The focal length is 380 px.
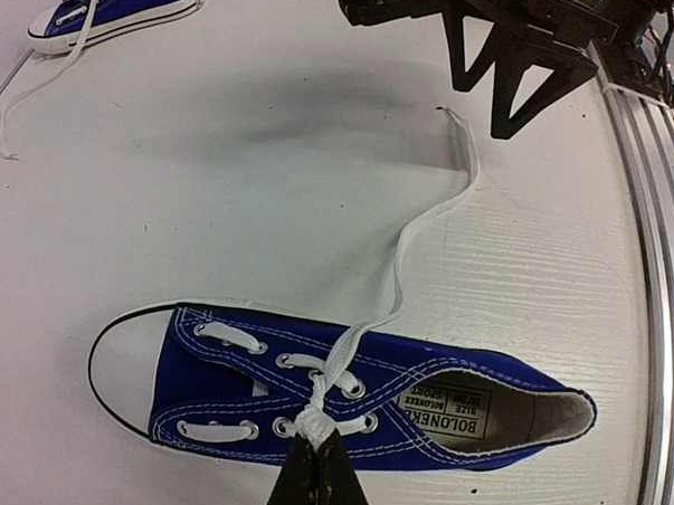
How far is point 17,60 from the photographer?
0.35 metres

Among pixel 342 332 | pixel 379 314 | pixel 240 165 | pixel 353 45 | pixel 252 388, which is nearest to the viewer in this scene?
pixel 252 388

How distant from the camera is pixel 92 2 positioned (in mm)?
310

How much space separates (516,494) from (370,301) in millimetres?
152

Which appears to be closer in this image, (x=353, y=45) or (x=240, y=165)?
(x=240, y=165)

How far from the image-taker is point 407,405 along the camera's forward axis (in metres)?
0.19

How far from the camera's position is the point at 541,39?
149mm

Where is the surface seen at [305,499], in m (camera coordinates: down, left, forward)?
(0.047, 0.005, 0.062)

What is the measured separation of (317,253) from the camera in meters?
0.24

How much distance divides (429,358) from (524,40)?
0.16 meters

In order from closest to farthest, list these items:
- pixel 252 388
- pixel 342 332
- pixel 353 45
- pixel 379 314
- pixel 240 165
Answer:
pixel 252 388 → pixel 342 332 → pixel 379 314 → pixel 240 165 → pixel 353 45

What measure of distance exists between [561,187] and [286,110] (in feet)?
0.73

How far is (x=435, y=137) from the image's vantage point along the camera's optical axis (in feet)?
0.90

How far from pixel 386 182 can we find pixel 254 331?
0.14 m

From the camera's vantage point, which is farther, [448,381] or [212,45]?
[212,45]

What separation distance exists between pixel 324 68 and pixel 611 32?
0.23 meters

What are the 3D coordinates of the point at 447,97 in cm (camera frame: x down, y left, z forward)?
(-12.8, -9.3, 29.0)

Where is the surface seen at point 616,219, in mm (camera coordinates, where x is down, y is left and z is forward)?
(-25, -223, 247)

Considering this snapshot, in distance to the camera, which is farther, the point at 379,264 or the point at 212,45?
the point at 212,45

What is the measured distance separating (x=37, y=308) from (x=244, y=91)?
24.3cm

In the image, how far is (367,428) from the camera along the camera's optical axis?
0.455 feet

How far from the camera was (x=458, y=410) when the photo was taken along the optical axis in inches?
7.19

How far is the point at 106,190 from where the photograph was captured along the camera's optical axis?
0.26 meters
